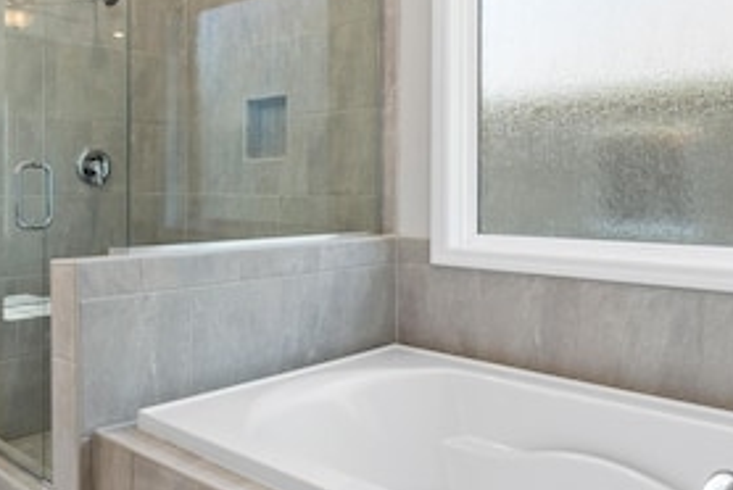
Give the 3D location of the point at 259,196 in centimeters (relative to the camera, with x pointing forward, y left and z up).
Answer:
(273, 41, 19)

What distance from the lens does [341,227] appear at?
105 inches

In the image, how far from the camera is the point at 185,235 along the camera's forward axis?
2473 mm

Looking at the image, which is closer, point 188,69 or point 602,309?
point 602,309

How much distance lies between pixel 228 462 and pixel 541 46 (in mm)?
1660

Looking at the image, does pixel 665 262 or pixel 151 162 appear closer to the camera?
pixel 665 262

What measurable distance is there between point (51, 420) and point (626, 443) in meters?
1.50

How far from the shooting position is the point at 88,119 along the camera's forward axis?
8.11 ft

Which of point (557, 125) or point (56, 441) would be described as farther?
point (557, 125)

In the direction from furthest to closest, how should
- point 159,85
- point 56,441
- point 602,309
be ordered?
point 159,85, point 602,309, point 56,441

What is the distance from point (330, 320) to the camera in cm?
241

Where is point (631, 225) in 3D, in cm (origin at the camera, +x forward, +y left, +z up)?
(228, -77, 7)

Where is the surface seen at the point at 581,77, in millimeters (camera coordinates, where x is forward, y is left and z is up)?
(2381, -667, 537)

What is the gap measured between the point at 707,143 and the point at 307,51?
4.64 ft

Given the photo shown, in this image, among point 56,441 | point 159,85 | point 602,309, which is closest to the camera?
point 56,441

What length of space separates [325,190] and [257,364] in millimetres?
792

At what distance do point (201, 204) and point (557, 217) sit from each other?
1251mm

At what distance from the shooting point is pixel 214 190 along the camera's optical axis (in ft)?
9.11

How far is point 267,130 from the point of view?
111 inches

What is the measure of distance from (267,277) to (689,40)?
1.38 metres

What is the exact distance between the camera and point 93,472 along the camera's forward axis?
5.84 ft

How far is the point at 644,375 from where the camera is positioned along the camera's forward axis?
2.15m

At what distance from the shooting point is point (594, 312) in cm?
223
